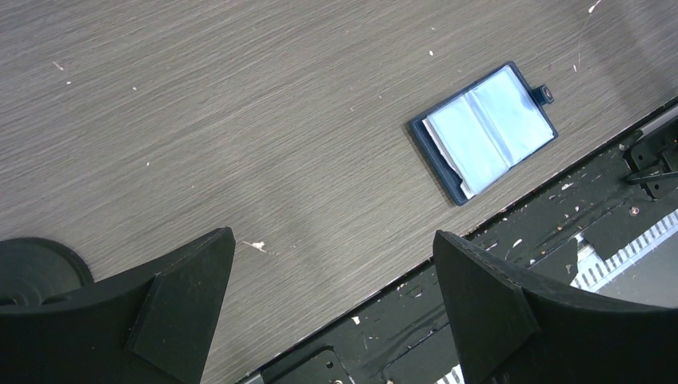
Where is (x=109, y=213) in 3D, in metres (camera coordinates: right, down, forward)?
(-0.207, 0.018, 0.309)

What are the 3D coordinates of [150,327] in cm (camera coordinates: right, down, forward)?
(-4.6, 3.3, 8.3)

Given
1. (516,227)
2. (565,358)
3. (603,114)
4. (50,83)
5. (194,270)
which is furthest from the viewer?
(603,114)

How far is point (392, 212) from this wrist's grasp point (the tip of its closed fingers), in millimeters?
216

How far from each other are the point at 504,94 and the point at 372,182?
7.21 inches

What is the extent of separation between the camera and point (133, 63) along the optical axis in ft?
1.06

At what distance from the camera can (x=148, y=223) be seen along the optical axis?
314mm

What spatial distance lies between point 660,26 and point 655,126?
0.440ft

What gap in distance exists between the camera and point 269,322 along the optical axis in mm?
326

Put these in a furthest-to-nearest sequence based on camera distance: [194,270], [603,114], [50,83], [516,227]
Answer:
[603,114] > [516,227] > [50,83] > [194,270]

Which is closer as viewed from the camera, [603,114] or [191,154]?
[191,154]

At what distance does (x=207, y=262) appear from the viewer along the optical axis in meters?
0.12

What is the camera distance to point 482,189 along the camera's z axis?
0.36 m

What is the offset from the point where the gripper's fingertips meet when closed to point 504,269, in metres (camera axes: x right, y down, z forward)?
(0.050, 0.003, -0.053)

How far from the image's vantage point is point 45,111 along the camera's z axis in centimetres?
30.7

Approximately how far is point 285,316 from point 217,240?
22.4 centimetres

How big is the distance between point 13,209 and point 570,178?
1.842ft

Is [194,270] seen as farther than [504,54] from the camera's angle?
No

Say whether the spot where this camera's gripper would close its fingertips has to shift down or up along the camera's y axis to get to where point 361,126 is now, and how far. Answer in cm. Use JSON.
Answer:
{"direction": "up", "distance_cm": 8.8}

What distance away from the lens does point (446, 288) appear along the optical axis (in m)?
0.13

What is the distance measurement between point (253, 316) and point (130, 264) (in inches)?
4.71

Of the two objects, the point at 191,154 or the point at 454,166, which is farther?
the point at 454,166

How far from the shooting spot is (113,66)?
32.1 cm

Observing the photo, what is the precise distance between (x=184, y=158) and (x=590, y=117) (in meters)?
0.46

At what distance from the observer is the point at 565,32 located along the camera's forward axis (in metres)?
0.41

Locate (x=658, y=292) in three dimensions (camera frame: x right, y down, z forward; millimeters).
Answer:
(379, 118, 406)

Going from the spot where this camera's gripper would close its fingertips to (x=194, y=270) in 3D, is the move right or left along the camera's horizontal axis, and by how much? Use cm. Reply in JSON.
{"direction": "left", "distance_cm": 4.2}
